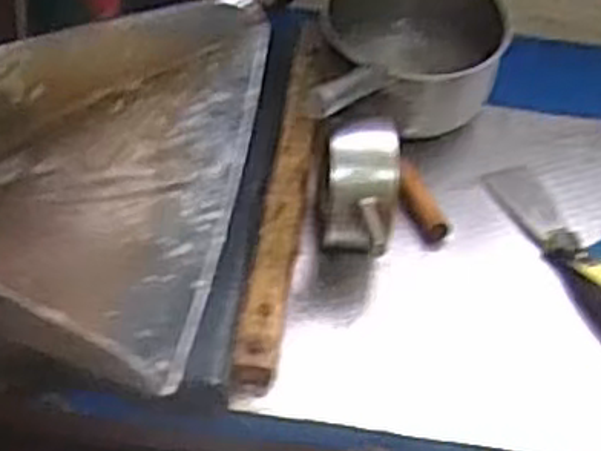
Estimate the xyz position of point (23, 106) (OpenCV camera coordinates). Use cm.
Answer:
(-10.3, -4.4, 37.1)

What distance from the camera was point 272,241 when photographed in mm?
793

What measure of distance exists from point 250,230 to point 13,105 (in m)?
0.429

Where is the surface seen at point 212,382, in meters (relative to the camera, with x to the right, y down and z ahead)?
(-0.060, 0.107, 0.683)

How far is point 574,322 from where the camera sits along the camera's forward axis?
31.69 inches

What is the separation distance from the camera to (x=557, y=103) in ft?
3.825

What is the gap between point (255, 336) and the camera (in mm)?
733

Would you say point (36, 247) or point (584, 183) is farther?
point (584, 183)

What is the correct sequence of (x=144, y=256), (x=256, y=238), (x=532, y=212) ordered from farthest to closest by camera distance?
(x=532, y=212) > (x=256, y=238) > (x=144, y=256)

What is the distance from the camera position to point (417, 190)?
84.1 cm

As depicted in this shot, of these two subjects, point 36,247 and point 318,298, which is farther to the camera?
point 318,298

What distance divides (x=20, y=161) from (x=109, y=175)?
4.2cm

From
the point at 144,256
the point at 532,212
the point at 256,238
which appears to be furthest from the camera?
the point at 532,212

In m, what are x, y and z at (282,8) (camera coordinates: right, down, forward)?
(-0.017, -0.212, 0.984)

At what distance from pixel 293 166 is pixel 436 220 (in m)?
0.127

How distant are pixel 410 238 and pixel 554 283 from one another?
0.395 feet

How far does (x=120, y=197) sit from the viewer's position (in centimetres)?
34.4

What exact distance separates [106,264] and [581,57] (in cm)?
93.4

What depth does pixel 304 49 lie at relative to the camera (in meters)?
0.943

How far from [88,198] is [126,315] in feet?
0.207

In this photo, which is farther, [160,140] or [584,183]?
[584,183]

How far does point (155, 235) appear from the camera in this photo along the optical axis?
0.325 m

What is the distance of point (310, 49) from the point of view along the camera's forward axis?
0.941 metres
